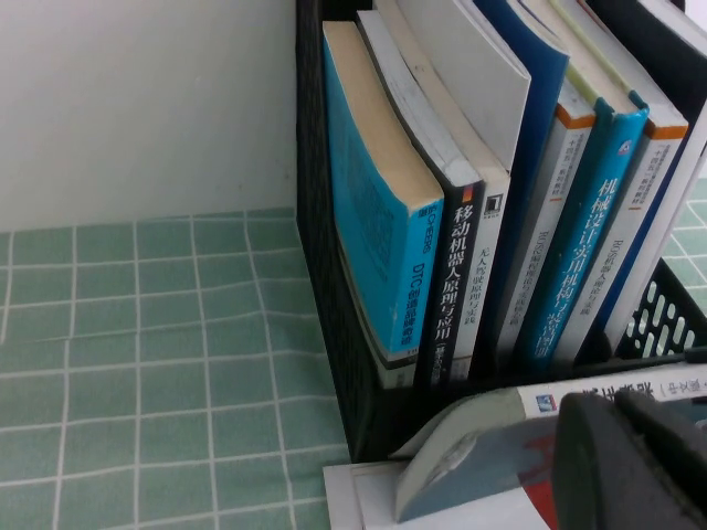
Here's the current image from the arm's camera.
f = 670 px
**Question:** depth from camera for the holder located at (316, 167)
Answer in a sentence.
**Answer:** The holder located at (316, 167) sits about 50.8 centimeters away.

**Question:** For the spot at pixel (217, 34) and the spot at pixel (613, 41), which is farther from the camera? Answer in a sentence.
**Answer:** That would be the spot at pixel (217, 34).

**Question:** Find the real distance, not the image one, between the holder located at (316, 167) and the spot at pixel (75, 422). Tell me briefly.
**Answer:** Roughly 25.2 centimeters.

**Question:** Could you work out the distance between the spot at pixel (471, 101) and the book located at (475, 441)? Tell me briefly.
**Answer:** Best guess: 17.8 centimeters.

